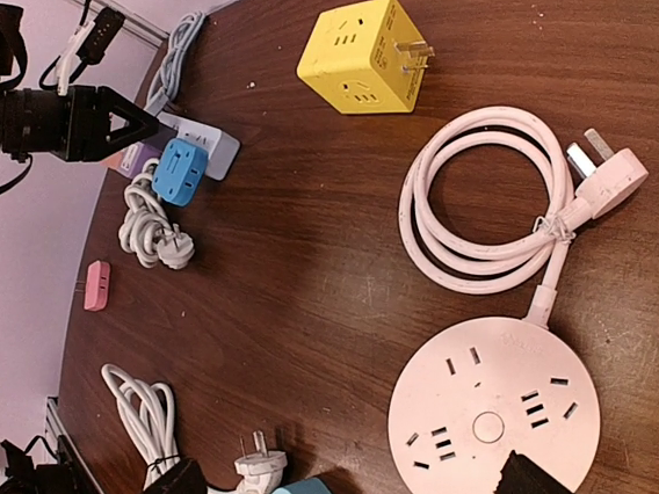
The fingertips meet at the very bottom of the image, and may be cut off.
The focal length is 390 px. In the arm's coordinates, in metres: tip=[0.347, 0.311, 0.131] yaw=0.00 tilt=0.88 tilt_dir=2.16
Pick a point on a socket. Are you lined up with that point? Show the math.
Socket: at (494, 387)
Spot straight below the gripper: (462, 439)
Gap right in the picture ≈ 0.017 m
Gap up in the picture ≈ 0.023 m
Picture right, in the arm's axes = (cos(yaw), sin(yaw)) = (cos(0.00), sin(0.00)) = (1.000, 0.000)
Picture up, in the arm's axes = (-sin(yaw), cos(yaw)) = (0.000, 1.000)
Move = gap right × picture right + gap up × picture up = 0.017 × (1.000, 0.000) + 0.023 × (0.000, 1.000) = (0.017, 0.023) m
Target = tip + move = (0.347, 0.311) + (0.017, 0.023) = (0.364, 0.334) m
Length of the move = √(0.017² + 0.023²) = 0.029 m
Lined up (within 0.02 m)? 0.029 ≥ 0.02, so no
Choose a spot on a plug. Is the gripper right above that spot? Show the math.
Plug: at (262, 467)
Spot straight below the gripper: (462, 439)
Gap right in the picture ≈ -0.125 m
Gap up in the picture ≈ -0.026 m
Picture right, in the arm's axes = (cos(yaw), sin(yaw)) = (cos(0.00), sin(0.00)) = (1.000, 0.000)
Picture up, in the arm's axes = (-sin(yaw), cos(yaw)) = (0.000, 1.000)
Move = gap right × picture right + gap up × picture up = -0.125 × (1.000, 0.000) + (-0.026) × (0.000, 1.000) = (-0.125, -0.026) m
Target = tip + move = (0.347, 0.311) + (-0.125, -0.026) = (0.222, 0.285) m
Length of the move = √((-0.125)² + (-0.026)²) = 0.128 m
Lined up (within 0.02 m)? 0.128 ≥ 0.02, so no
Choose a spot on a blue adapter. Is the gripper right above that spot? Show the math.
Blue adapter: at (182, 166)
Spot straight below the gripper: (462, 439)
Gap right in the picture ≈ -0.216 m
Gap up in the picture ≈ 0.209 m
Picture right, in the arm's axes = (cos(yaw), sin(yaw)) = (cos(0.00), sin(0.00)) = (1.000, 0.000)
Picture up, in the arm's axes = (-sin(yaw), cos(yaw)) = (0.000, 1.000)
Move = gap right × picture right + gap up × picture up = -0.216 × (1.000, 0.000) + 0.209 × (0.000, 1.000) = (-0.216, 0.209) m
Target = tip + move = (0.347, 0.311) + (-0.216, 0.209) = (0.131, 0.520) m
Length of the move = √((-0.216)² + 0.209²) = 0.301 m
Lined up (within 0.02 m)? 0.301 ≥ 0.02, so no
